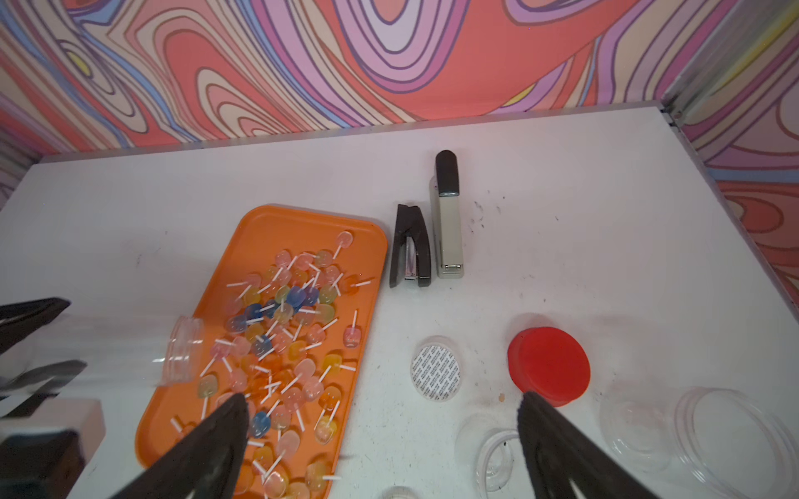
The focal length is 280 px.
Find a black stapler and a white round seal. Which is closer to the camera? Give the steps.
Black stapler: pixel (410, 247), depth ≈ 35.3 cm
White round seal: pixel (435, 366), depth ≈ 30.9 cm
Comparison: 30.9 < 35.3
Closer to the camera: white round seal
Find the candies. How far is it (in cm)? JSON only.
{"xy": [280, 344], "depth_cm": 33.1}
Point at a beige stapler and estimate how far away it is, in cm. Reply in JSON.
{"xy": [446, 225], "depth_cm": 33.8}
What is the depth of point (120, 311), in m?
0.380
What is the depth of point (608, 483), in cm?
6.0
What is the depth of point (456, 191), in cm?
34.5
